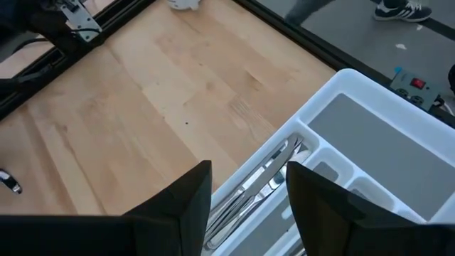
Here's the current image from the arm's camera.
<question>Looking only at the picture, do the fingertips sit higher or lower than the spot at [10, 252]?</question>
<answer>higher</answer>
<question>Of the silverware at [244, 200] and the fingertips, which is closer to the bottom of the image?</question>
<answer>the silverware at [244, 200]</answer>
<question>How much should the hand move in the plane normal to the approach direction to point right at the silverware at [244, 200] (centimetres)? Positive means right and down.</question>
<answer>(1.4, 17.7)</answer>
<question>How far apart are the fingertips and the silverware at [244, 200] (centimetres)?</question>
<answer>27.2</answer>
